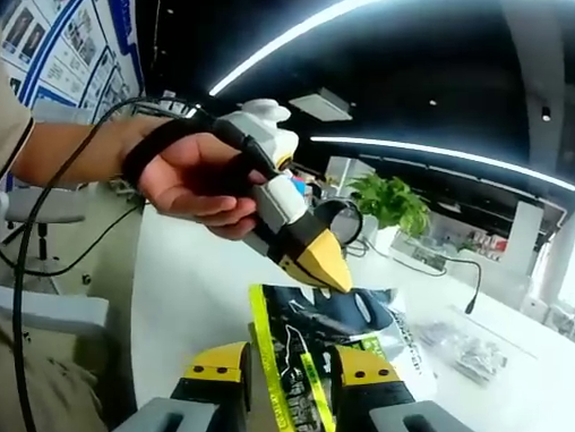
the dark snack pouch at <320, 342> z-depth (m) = 0.13
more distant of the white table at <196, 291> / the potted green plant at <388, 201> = potted green plant
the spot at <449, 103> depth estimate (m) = 2.39
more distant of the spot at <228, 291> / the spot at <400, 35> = spot at <400, 35>
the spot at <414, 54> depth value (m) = 1.95
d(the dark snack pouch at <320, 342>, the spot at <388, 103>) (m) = 3.91
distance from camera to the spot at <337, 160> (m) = 5.73
